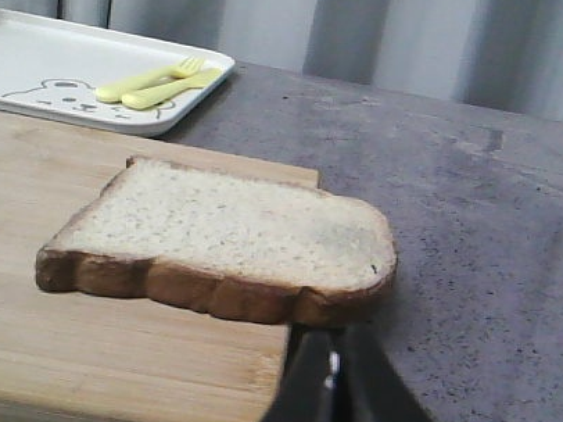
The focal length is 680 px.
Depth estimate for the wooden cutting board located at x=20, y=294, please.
I'd say 0.264 m.
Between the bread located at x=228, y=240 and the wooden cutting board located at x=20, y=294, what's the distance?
My estimate is 0.081 m.
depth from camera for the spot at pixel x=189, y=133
Estimated at 0.509 m.
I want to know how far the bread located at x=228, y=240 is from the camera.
Maybe 0.291 m.
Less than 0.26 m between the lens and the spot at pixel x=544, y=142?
nope
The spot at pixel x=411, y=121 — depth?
That's 0.637 m.
